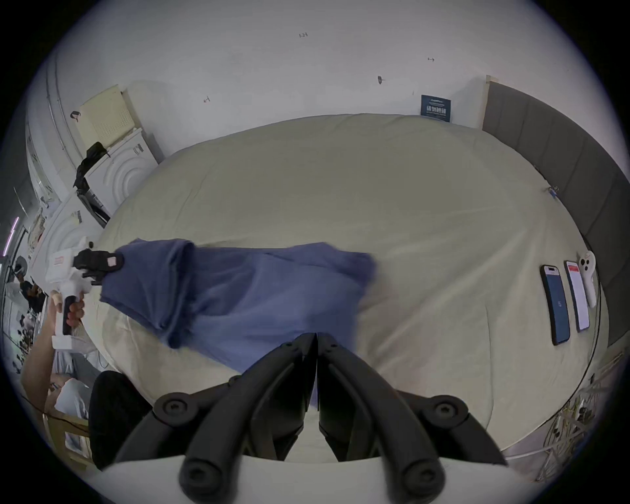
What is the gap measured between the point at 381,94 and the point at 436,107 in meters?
0.309

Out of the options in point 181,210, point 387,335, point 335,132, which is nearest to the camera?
point 387,335

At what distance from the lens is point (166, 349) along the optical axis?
205 millimetres

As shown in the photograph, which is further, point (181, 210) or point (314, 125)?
point (314, 125)

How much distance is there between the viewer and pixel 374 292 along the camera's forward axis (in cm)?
21.9

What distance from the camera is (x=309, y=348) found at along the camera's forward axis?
8.7 centimetres

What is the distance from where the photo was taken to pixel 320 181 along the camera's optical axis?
366 mm

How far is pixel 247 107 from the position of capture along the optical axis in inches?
31.55

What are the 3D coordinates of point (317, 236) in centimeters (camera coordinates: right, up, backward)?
(0.3, 2.4, -28.1)

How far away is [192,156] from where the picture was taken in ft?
2.485

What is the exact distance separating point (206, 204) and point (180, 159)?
784mm

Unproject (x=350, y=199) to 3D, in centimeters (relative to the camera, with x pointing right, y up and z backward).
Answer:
(6.2, 9.6, -32.1)

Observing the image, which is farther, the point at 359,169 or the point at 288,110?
the point at 288,110

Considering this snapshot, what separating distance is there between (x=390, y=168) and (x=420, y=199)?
116 millimetres

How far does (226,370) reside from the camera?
0.186 meters

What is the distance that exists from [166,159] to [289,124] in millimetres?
998

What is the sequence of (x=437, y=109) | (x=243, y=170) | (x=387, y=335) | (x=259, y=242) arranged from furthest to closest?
(x=437, y=109), (x=243, y=170), (x=259, y=242), (x=387, y=335)

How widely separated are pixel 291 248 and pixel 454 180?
378 millimetres

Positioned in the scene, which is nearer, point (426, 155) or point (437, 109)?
point (426, 155)

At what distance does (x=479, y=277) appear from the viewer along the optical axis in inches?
7.70

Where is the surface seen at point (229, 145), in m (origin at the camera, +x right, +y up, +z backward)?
(-0.383, 0.474, -0.685)

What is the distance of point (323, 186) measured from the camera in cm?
35.4

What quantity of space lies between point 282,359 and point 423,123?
891mm
